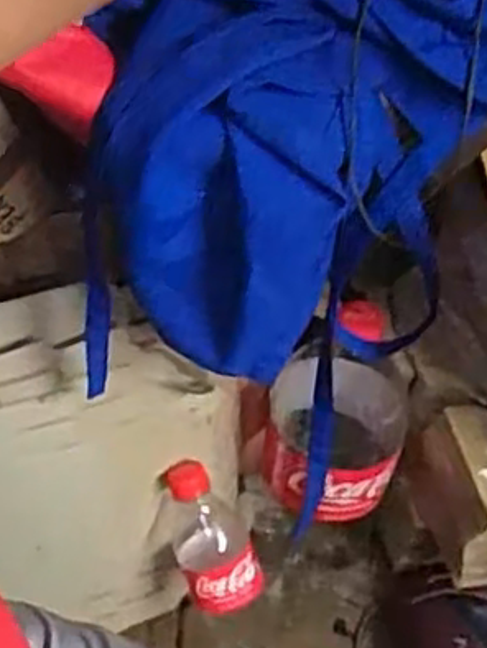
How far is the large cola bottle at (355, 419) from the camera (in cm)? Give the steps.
Edges: (351, 301), (325, 522)
Physical span ≈ 15.7 cm
Span in the image = √((351 - 325)² + (522 - 301)²) = 223 px
Focal length ≈ 960 px
Depth = focal length × physical span / span in the image = 960 × 15.7 / 223 = 67.6 cm
